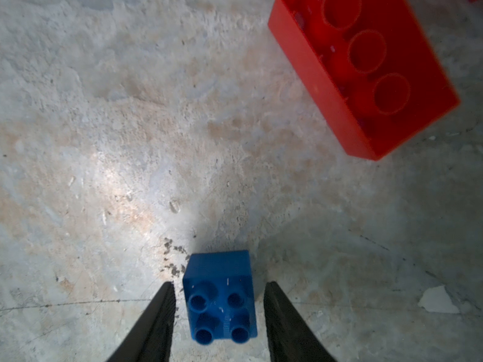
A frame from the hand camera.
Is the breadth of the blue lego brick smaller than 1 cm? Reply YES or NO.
NO.

